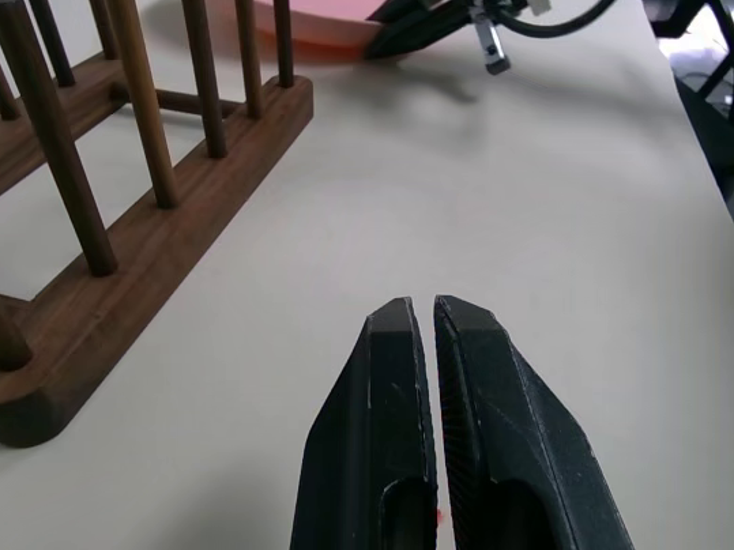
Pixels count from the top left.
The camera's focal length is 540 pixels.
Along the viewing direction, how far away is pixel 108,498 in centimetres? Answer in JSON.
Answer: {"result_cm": 13.2}
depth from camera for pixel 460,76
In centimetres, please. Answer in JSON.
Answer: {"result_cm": 33.8}
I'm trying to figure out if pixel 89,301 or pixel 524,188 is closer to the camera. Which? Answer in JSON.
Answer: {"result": "pixel 89,301"}
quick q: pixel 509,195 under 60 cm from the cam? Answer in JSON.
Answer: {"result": true}
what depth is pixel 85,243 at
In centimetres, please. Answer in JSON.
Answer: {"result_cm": 15.6}
